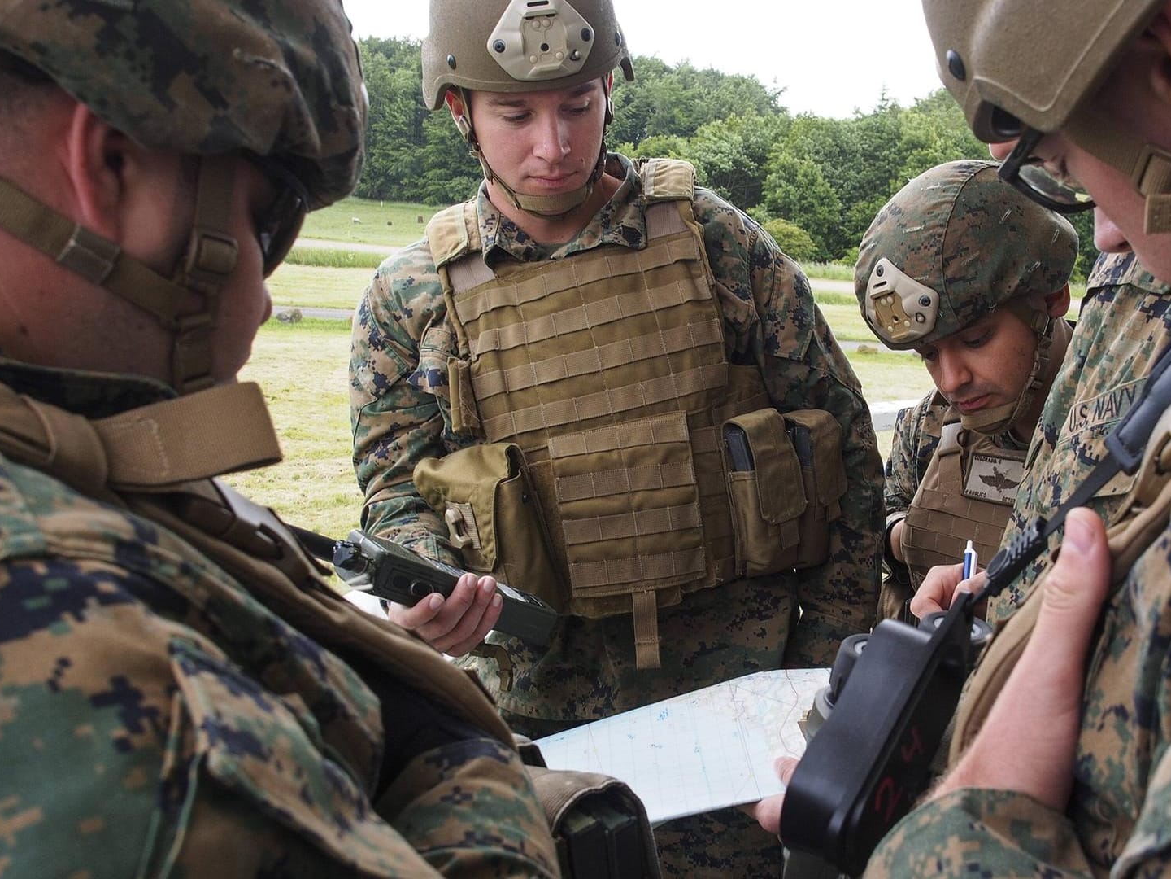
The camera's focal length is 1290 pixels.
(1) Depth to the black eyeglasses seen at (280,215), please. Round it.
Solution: roughly 30 inches
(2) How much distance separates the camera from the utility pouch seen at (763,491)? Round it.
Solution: roughly 51 inches
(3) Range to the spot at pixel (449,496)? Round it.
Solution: roughly 50 inches
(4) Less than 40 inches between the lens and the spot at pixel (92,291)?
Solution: yes
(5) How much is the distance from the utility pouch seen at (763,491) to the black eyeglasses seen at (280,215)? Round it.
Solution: roughly 26 inches
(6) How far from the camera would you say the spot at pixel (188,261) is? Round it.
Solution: roughly 28 inches
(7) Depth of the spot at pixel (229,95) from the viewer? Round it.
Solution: roughly 28 inches
